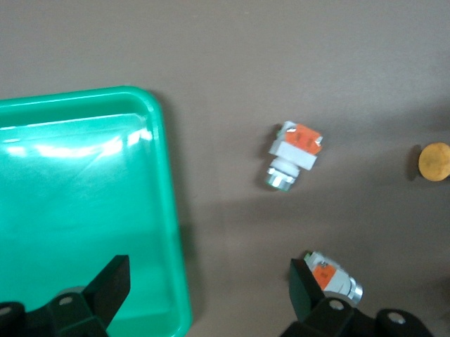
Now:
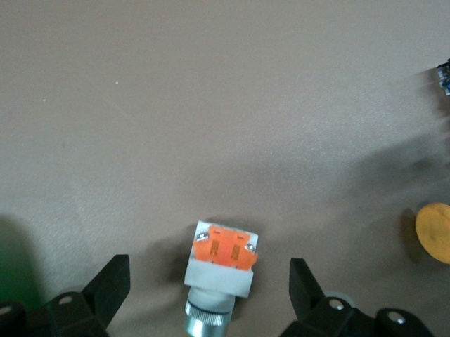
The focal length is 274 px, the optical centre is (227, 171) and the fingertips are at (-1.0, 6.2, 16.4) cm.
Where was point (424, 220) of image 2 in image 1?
[426, 153]
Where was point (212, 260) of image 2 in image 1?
[295, 144]
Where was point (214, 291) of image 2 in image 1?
[291, 162]
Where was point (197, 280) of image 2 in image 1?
[284, 154]
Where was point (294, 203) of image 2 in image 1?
[346, 124]
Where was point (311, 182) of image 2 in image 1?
[360, 113]
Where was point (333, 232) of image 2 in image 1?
[365, 149]
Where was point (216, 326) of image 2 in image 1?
[287, 183]
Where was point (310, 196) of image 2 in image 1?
[357, 122]
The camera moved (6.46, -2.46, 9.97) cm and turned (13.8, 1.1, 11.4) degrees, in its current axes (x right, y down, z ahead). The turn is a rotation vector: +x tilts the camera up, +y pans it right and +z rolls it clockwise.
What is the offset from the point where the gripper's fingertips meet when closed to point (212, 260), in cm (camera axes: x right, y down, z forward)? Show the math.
Same point in image 1: (295, 144)
Lens distortion: small
Corrected for the turn = (295, 144) rotated by (-13.8, -1.1, -11.4) degrees = (289, 197)
Disparity in x = 289 - 212 = 77 px
Pixels from centre = 289 - 227 = 62 px
Depth = (focal length * move right - pixels from centre * move ahead) / disparity = (274 * 6.46 - 62 * 9.97) / 77 = (1770.04 - 618.14) / 77 = 1151.9 / 77 = 15.0 cm
Right of the camera = (x - centre x) * depth / focal length = (212 - 227) * 15.0 / 274 = -0.8 cm
Down from the camera = (y - centre y) * depth / focal length = (260 - 171) * 15.0 / 274 = 4.9 cm
From the fingertips = (right, down, depth) - fingertips = (-0.8, 4.9, 15.0) - (-1.0, 6.2, 16.4) = (0.2, -1.3, -1.4) cm
Between the fingers? maybe
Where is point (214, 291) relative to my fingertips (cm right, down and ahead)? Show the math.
Same point in image 1: (291, 162)
Lens distortion: small
Corrected for the turn = (291, 162) rotated by (-13.8, -1.1, -11.4) degrees = (290, 216)
Disparity in x = 290 - 214 = 76 px
Pixels from centre = 290 - 227 = 63 px
Depth = (focal length * move right - pixels from centre * move ahead) / disparity = (274 * 6.46 - 63 * 9.97) / 76 = (1770.04 - 628.11) / 76 = 1141.93 / 76 = 15.0 cm
Right of the camera = (x - centre x) * depth / focal length = (214 - 227) * 15.0 / 274 = -0.7 cm
Down from the camera = (y - centre y) * depth / focal length = (291 - 171) * 15.0 / 274 = 6.6 cm
From the fingertips = (right, down, depth) - fingertips = (-0.7, 6.6, 15.0) - (-1.0, 6.2, 16.4) = (0.3, 0.4, -1.4) cm
Between the fingers? yes
